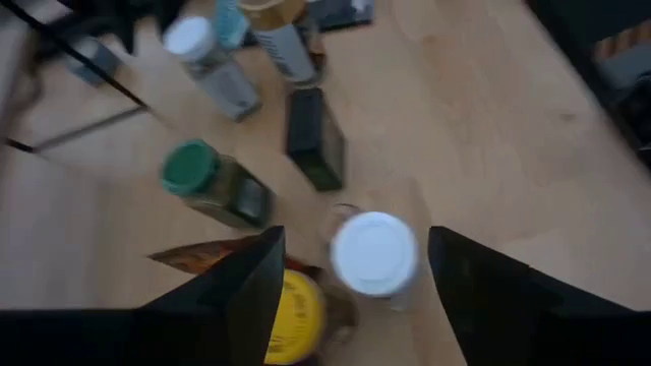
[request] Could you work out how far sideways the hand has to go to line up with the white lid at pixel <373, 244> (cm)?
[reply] right by 1.4
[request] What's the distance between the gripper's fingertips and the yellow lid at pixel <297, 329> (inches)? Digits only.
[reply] 3.3
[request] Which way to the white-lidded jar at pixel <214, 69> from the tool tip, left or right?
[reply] left
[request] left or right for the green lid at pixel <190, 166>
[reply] left
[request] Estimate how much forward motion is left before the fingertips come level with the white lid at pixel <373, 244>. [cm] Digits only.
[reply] 5.8
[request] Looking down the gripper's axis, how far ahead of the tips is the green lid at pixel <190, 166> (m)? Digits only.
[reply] 0.129
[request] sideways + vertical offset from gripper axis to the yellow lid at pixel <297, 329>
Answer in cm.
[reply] left by 2.6 / down by 7.2
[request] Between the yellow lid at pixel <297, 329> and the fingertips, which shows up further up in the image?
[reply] the fingertips
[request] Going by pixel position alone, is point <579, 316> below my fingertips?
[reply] yes
